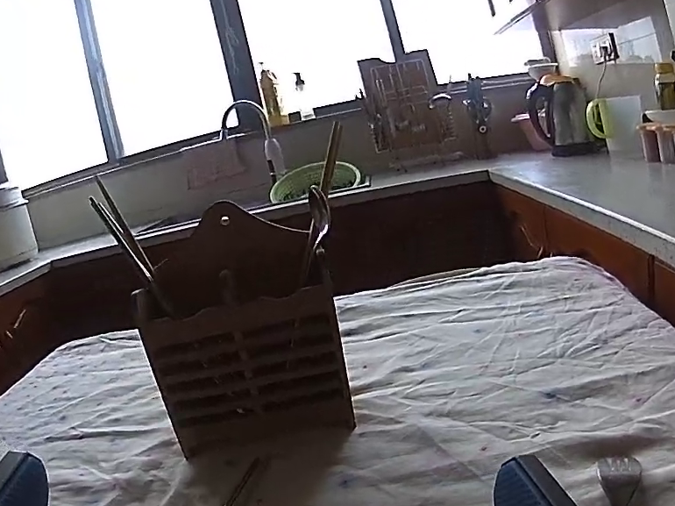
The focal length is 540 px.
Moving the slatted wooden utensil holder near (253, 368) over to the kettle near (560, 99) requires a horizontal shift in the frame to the right.
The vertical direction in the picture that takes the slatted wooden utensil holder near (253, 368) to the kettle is up.
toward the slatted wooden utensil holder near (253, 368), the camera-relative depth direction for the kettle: closer
